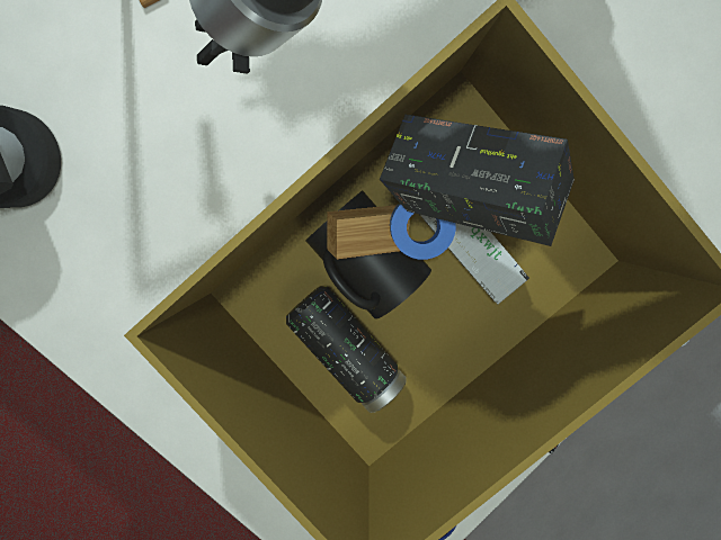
Which one is closer to the lens, the block at (x=361, y=232) or the box at (x=481, y=177), in this image?
(A) the block
(B) the box
Answer: (B) the box
If I'm looking through this camera, how far away is the jar at (x=346, y=349)?
(A) 61.8 centimetres
(B) 109.7 centimetres
(C) 34.9 centimetres
Answer: (A) 61.8 centimetres
which one closer to camera, pixel (x=664, y=293) or pixel (x=552, y=262)?
(A) pixel (x=664, y=293)
(B) pixel (x=552, y=262)
Answer: (A) pixel (x=664, y=293)
What's the camera depth reading for pixel (x=493, y=360)?
(A) 68.1 centimetres
(B) 41.0 centimetres
(C) 113.2 centimetres
(D) 24.7 centimetres
Answer: (A) 68.1 centimetres
How far does the camera sit from pixel (x=454, y=366)?
(A) 68.3 centimetres
(B) 122.9 centimetres
Answer: (A) 68.3 centimetres
Need depth of pixel (x=260, y=74) from the camera.
(A) 17.8 centimetres
(B) 34.0 centimetres
(C) 64.8 centimetres
(D) 9.3 centimetres
Answer: (C) 64.8 centimetres
Camera-to-pixel (x=652, y=366) range?
(A) 45.8 centimetres
(B) 85.5 centimetres
(C) 159.7 centimetres
Answer: (A) 45.8 centimetres
Estimate depth: pixel (x=296, y=492).
(A) 26.6 centimetres
(B) 49.6 centimetres
Answer: (B) 49.6 centimetres
